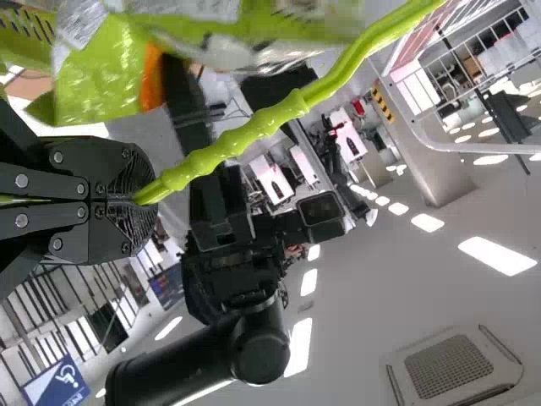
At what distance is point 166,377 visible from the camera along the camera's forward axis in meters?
0.373

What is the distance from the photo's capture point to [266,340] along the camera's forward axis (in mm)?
373

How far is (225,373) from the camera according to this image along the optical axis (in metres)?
0.381

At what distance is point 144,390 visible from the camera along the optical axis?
0.367m

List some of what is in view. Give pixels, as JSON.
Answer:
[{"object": "slim green handle", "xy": [245, 127]}]

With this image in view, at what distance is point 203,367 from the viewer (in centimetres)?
37.7

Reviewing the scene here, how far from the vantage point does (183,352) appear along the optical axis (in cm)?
38.8
